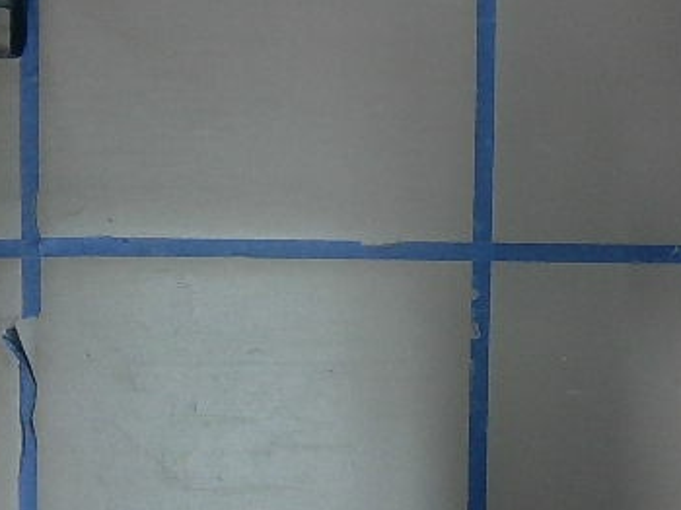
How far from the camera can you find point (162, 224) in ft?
1.59

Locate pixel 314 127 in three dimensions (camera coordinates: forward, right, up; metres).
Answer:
(0.477, -0.014, 0.068)

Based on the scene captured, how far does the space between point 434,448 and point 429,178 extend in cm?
14.4

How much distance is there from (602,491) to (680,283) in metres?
0.12

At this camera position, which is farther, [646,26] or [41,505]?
[41,505]

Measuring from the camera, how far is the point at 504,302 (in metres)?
0.47

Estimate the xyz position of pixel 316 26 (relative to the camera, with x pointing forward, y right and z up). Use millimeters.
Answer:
(474, -13, 121)

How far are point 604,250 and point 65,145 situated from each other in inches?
11.46

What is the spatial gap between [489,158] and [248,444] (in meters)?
0.20

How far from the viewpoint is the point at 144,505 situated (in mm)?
492

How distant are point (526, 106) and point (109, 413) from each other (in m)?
0.28

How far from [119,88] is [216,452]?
20.1cm

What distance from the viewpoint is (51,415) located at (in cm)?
49.3

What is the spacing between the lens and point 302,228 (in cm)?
48.0

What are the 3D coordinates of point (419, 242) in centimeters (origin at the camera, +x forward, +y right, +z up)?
(47.6, 4.2, 0.7)

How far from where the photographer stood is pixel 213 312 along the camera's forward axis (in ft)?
1.59

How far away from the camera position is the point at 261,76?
1.564 feet

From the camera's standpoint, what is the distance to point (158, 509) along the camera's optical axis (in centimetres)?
49.2

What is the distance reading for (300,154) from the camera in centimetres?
47.8
